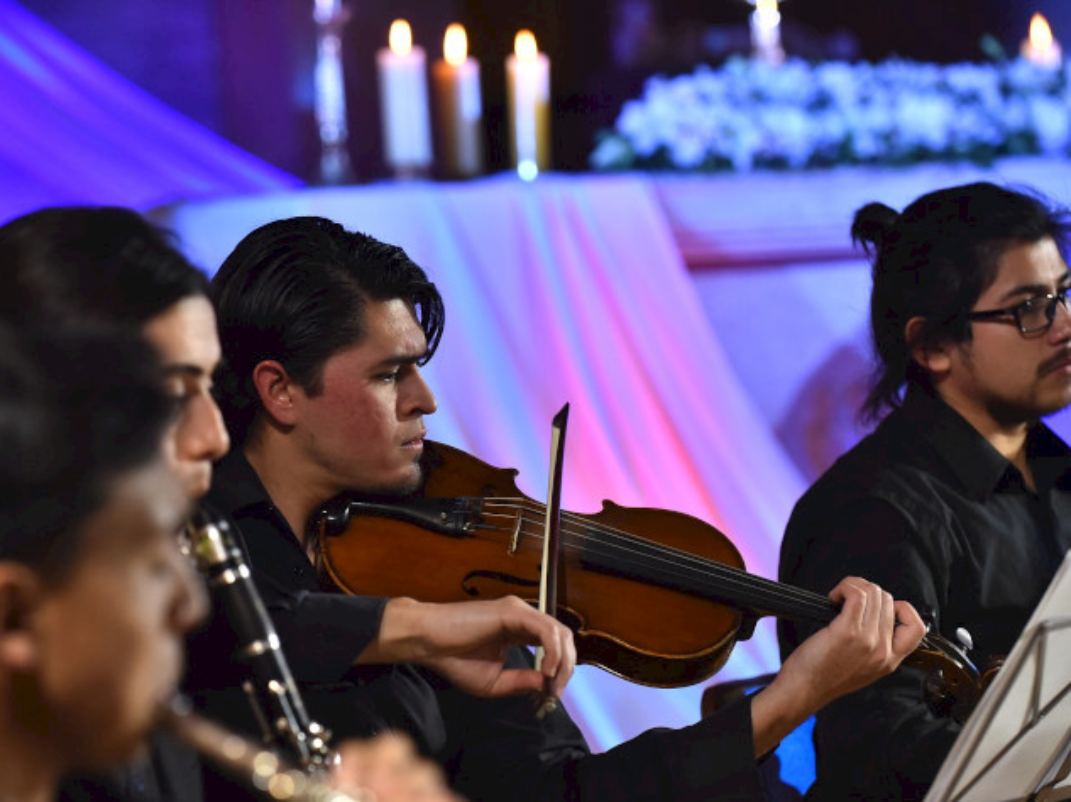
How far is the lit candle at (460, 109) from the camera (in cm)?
740.6
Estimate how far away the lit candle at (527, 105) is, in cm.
754.3
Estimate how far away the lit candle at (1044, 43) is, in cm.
831.2
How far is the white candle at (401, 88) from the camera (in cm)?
707.4
